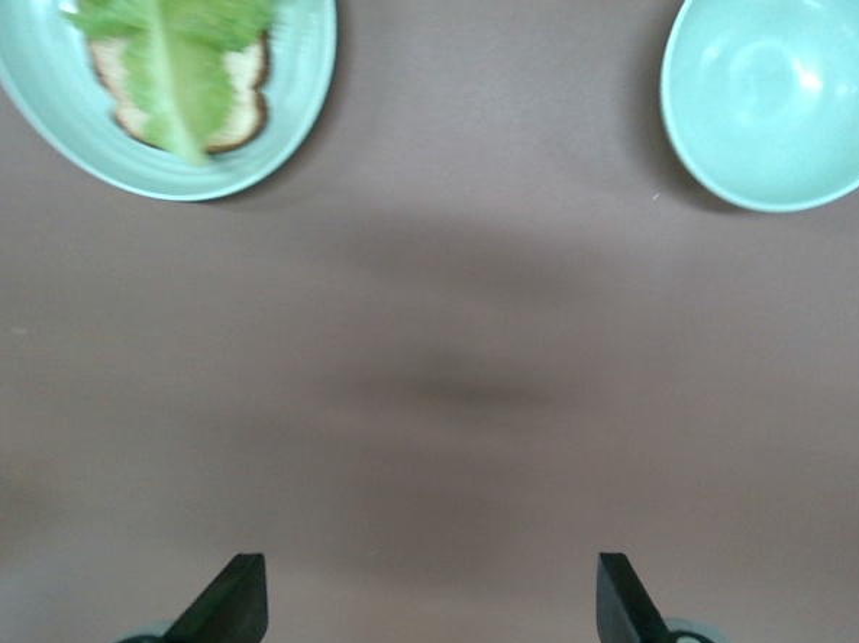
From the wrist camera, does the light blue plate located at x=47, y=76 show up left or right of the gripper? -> Compared with the jaws, the light blue plate located at x=47, y=76 is off to the left.
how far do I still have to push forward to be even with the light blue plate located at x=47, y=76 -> Projected onto the approach axis, the distance from the fingertips to the light blue plate located at x=47, y=76 comes to 184 mm.
